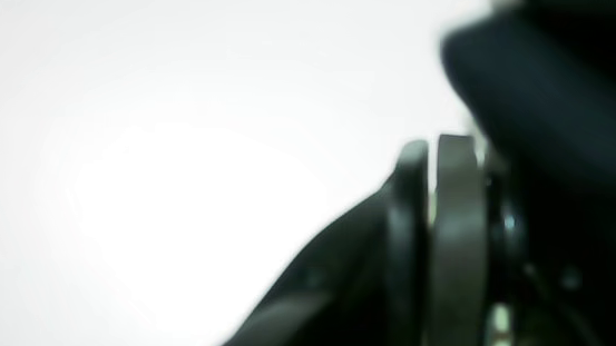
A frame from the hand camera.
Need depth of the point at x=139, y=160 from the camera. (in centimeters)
14.8
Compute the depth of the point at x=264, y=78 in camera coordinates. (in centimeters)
14.3
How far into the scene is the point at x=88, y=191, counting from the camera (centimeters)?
15.0
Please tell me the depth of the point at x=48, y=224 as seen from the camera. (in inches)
5.9
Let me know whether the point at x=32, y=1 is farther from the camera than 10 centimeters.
yes
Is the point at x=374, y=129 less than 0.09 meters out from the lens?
no
